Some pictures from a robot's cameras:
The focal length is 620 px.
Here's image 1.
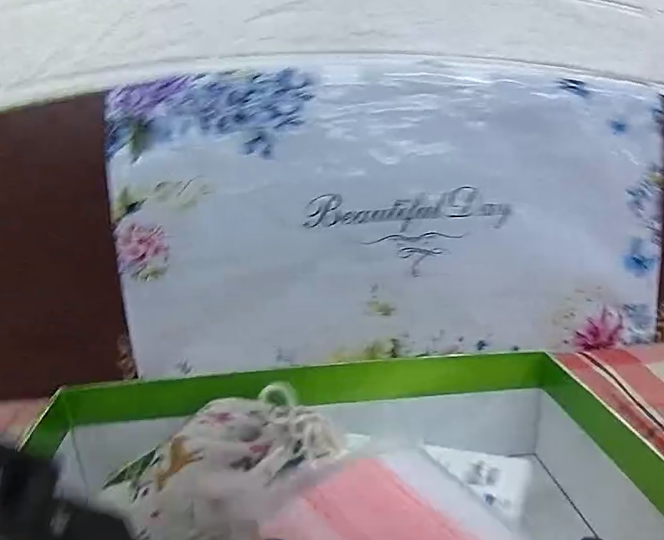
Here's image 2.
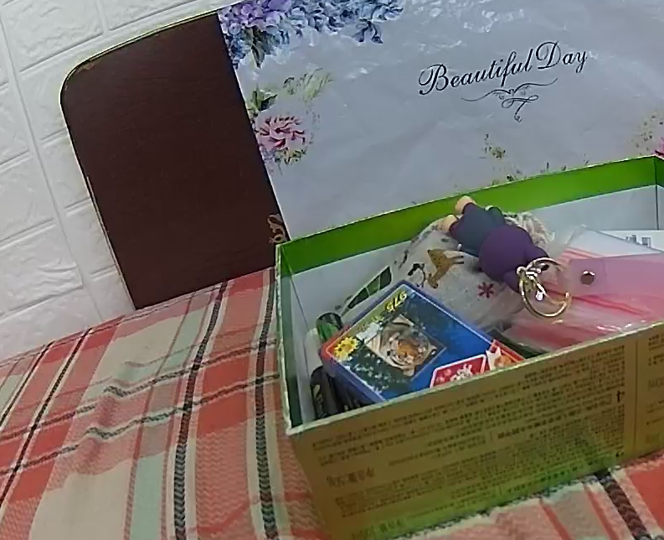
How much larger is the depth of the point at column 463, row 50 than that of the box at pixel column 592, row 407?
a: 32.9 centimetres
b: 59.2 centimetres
a
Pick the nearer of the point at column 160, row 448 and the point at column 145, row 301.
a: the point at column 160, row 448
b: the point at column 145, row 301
a
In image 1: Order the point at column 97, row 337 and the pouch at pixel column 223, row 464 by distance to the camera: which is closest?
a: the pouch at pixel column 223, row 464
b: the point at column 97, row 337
a
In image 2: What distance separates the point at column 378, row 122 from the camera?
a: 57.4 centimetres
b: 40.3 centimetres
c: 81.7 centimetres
a
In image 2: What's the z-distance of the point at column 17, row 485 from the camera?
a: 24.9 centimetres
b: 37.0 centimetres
b
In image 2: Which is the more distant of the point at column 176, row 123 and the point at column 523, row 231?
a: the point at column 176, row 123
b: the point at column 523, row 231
a
